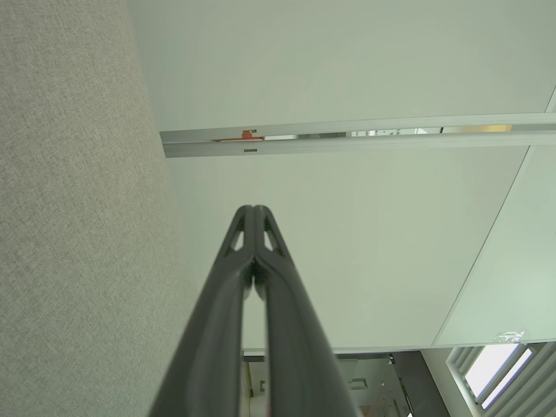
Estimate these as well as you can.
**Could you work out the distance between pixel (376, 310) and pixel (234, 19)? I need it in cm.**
108.9 cm

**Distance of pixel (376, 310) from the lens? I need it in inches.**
45.3 in

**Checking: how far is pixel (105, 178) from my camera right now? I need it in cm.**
24.2 cm

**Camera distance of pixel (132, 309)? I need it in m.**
0.282 m

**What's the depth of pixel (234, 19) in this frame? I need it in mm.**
579 mm

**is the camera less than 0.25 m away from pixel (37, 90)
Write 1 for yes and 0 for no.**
1

